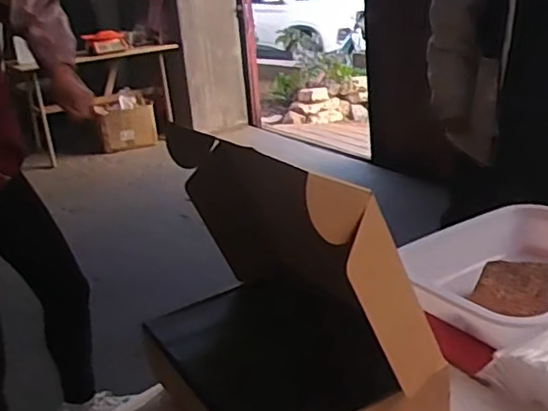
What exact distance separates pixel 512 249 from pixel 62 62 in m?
0.999

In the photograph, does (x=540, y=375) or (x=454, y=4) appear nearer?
(x=540, y=375)

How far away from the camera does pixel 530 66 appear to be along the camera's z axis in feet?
4.789

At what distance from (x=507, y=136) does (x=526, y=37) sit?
24.8 centimetres

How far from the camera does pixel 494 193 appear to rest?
1579mm

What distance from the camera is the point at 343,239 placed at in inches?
22.31

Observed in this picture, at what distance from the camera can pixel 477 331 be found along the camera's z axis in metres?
0.828

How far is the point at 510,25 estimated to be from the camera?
139.1 centimetres

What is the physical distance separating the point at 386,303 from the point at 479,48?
1086 millimetres

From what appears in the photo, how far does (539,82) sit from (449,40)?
0.798 ft

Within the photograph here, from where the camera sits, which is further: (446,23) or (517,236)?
(446,23)

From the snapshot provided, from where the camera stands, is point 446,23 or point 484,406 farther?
point 446,23

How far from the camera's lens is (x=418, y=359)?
648 mm

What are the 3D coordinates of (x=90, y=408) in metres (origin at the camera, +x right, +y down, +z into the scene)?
(-0.485, 0.537, 1.574)

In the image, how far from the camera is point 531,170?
1578 millimetres

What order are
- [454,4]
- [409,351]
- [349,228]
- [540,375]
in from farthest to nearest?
[454,4], [540,375], [409,351], [349,228]

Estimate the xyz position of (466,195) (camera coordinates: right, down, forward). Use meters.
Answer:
(0.515, -0.026, 1.604)

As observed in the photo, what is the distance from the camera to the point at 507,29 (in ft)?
4.555

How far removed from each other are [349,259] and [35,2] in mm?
1047

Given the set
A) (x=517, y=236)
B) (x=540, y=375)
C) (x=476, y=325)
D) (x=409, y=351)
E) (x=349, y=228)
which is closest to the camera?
(x=349, y=228)

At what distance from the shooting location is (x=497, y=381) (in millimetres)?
762

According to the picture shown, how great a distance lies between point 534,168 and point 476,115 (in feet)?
0.830

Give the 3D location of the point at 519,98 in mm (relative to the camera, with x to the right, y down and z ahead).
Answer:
(608, -266, 1488)
